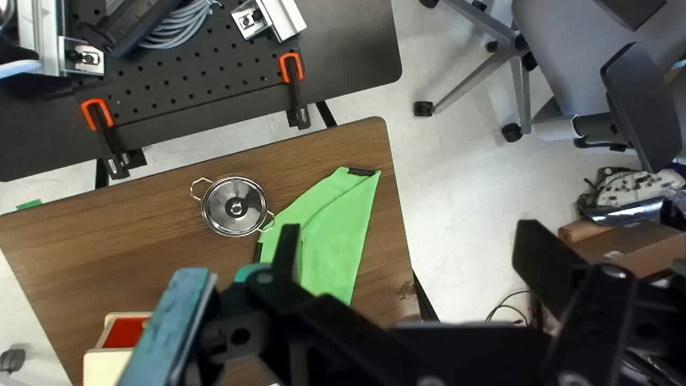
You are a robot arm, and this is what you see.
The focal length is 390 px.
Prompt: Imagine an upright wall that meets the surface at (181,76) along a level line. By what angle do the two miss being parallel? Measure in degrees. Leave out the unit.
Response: 88

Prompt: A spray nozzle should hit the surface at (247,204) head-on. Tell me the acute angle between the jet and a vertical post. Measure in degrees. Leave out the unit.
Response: 3

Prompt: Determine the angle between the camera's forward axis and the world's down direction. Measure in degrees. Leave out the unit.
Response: 18

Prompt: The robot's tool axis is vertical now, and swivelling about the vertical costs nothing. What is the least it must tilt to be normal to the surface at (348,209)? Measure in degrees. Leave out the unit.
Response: 6

